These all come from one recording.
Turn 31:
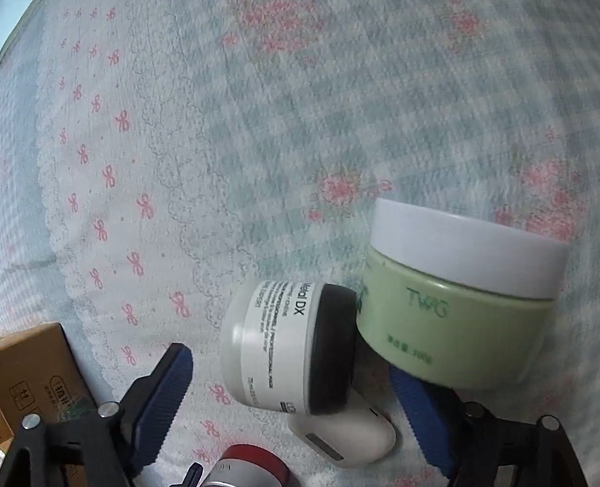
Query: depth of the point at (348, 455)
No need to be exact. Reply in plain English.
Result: From the lens, the point at (348, 455) is about 12 cm away.
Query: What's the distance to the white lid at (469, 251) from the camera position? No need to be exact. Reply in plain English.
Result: Along the camera's viewing axis, the white lid at (469, 251) is 6 cm out.
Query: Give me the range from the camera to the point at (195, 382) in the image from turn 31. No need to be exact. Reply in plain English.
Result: Relative to the camera, the point at (195, 382) in the image from turn 31 sits at a depth of 16 cm.
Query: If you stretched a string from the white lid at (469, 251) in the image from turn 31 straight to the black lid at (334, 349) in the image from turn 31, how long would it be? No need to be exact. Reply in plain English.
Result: The distance from the white lid at (469, 251) in the image from turn 31 to the black lid at (334, 349) in the image from turn 31 is 5 cm.
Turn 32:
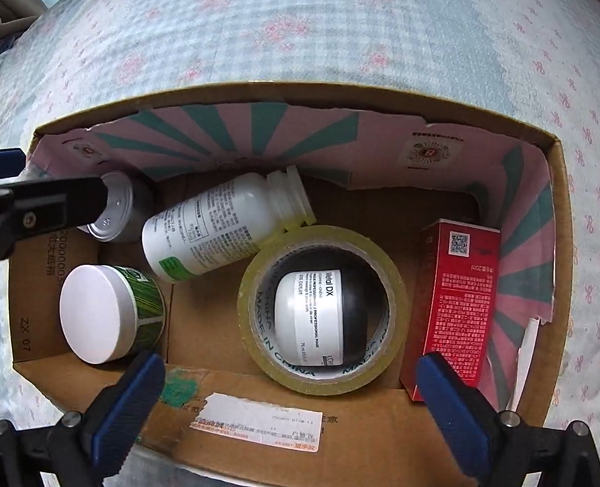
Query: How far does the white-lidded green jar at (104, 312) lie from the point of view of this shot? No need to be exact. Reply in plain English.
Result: The white-lidded green jar at (104, 312) appears at a camera distance of 15 cm.
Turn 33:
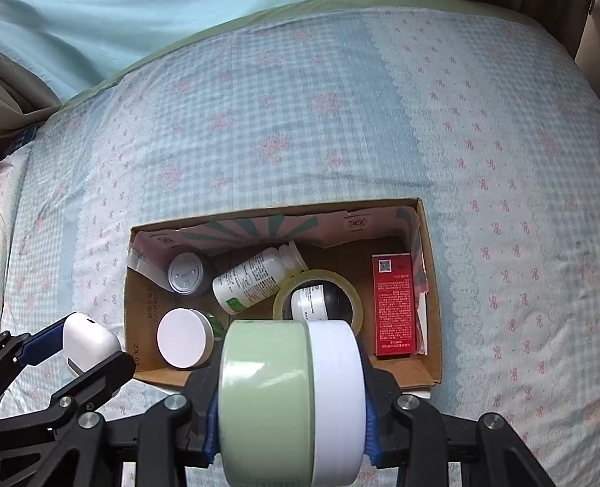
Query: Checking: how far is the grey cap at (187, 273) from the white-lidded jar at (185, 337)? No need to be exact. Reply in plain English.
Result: The direct distance between the grey cap at (187, 273) and the white-lidded jar at (185, 337) works out to 8 cm.
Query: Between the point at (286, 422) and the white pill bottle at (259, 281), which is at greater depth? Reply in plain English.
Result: Comparing how far the point at (286, 422) and the white pill bottle at (259, 281) are from the camera, the farther is the white pill bottle at (259, 281).
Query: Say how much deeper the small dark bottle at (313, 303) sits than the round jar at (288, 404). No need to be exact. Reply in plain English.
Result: The depth of the small dark bottle at (313, 303) exceeds that of the round jar at (288, 404) by 22 cm.
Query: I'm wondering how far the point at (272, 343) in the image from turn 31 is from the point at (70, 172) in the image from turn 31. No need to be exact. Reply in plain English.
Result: From the point at (70, 172) in the image from turn 31 to the point at (272, 343) in the image from turn 31 it is 21 cm.
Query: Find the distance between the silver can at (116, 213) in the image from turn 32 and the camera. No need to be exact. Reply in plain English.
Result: The picture puts the silver can at (116, 213) in the image from turn 32 at a depth of 18 cm.
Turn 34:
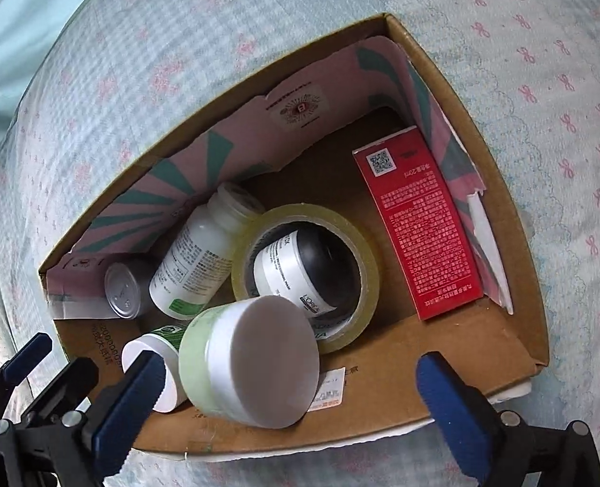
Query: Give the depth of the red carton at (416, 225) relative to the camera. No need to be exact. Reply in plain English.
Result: The red carton at (416, 225) is at a depth of 15 cm.
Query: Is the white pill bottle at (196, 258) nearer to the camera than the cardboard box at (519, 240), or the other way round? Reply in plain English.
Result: Between the white pill bottle at (196, 258) and the cardboard box at (519, 240), the nearer to the camera turns out to be the cardboard box.
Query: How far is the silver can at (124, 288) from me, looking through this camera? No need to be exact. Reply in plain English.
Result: The camera is separated from the silver can at (124, 288) by 22 cm.
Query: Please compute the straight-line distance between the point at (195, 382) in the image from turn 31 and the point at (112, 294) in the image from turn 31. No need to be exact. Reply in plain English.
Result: The point at (195, 382) in the image from turn 31 and the point at (112, 294) in the image from turn 31 are 8 cm apart.
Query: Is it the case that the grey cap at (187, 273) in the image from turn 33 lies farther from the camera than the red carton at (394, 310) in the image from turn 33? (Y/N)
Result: Y
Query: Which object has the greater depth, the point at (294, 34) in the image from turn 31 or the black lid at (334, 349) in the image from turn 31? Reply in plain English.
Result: Between the point at (294, 34) in the image from turn 31 and the black lid at (334, 349) in the image from turn 31, the one lying at greater depth is the point at (294, 34) in the image from turn 31.
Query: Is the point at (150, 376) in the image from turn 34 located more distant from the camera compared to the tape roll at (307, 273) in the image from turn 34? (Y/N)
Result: N
